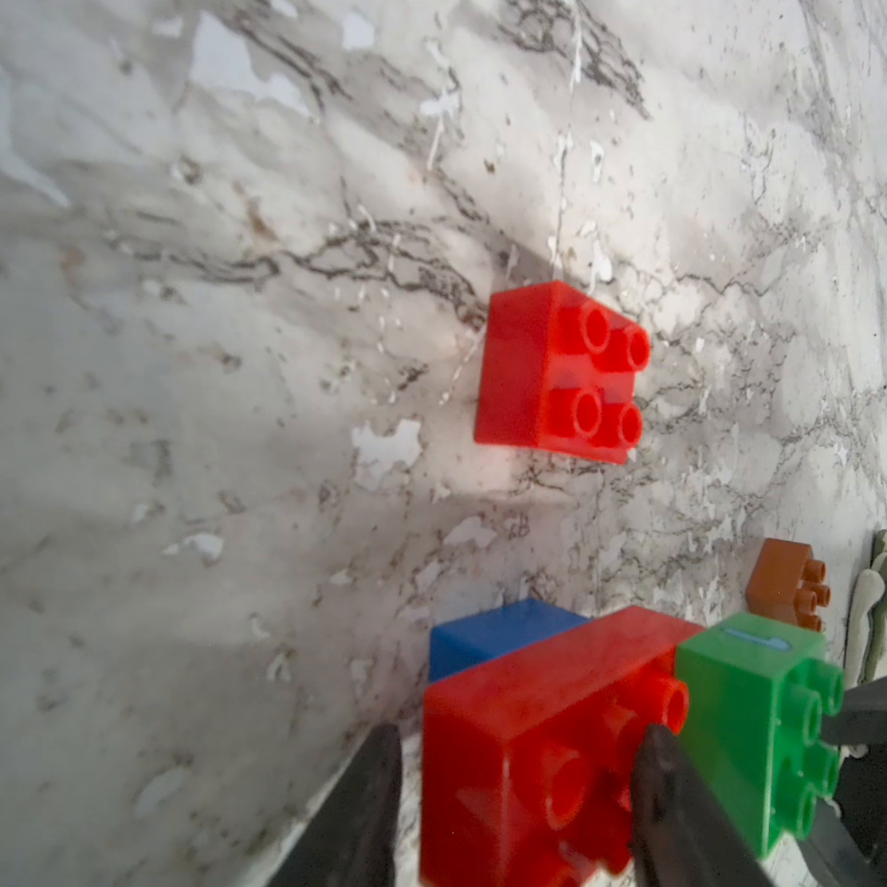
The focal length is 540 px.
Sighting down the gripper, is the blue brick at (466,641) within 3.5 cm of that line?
Yep.
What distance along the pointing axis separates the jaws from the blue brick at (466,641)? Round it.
1 cm.
